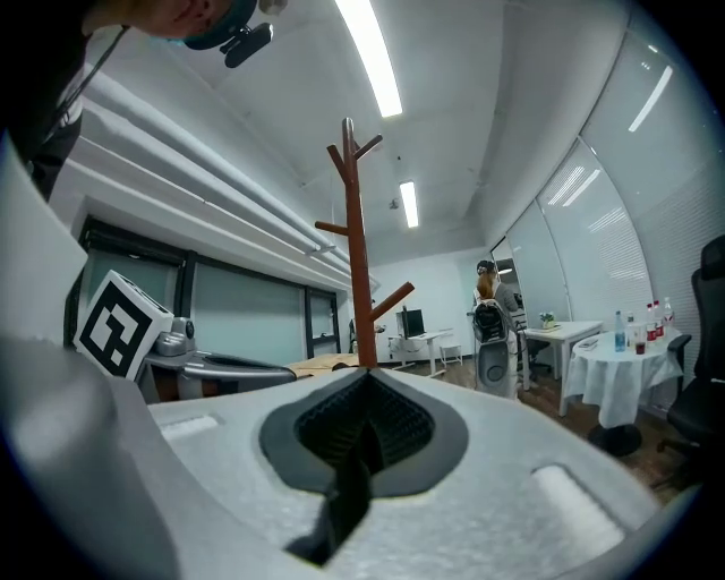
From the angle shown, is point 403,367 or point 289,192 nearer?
point 289,192

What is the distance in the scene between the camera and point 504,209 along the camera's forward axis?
99.34 inches

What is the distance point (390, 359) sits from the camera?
395.8cm

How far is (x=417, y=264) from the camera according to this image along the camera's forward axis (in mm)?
4210

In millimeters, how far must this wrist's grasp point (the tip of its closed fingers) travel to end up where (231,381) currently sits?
104

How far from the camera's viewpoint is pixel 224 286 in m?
1.491

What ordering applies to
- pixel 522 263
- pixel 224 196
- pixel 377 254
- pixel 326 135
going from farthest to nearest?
pixel 377 254
pixel 522 263
pixel 326 135
pixel 224 196

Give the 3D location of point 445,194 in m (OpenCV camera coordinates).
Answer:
(1.696, -1.953, 3.174)

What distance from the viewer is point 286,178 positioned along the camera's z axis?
1.989 metres

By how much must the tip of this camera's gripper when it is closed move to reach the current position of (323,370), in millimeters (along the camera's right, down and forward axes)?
(-371, 706, 1317)

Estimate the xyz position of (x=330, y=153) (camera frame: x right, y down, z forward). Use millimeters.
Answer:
(-71, -269, 292)

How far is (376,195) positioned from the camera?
121.44 inches

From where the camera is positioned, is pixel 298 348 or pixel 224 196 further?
pixel 298 348

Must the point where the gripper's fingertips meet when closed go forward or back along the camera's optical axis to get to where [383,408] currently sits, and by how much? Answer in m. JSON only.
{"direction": "back", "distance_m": 0.019}

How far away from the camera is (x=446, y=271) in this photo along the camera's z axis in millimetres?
3932

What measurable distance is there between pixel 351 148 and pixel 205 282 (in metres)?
1.786

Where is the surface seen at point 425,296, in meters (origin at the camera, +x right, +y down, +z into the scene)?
(1.448, 0.234, 4.006)

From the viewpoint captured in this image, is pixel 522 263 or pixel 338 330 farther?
pixel 338 330

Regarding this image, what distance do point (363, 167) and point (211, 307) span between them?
2.758 metres

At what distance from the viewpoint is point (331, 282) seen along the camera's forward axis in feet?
9.577

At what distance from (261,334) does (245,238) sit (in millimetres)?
1134

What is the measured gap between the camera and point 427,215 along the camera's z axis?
3.901 meters

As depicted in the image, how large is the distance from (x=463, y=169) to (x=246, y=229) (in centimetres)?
349.8

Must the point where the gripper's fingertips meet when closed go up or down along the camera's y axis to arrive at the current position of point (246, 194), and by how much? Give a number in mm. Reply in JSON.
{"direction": "up", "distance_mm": 697}

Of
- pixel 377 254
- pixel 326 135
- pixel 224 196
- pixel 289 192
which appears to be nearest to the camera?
pixel 224 196

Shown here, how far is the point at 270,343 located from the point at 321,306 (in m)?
1.326

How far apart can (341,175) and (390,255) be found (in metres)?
4.264
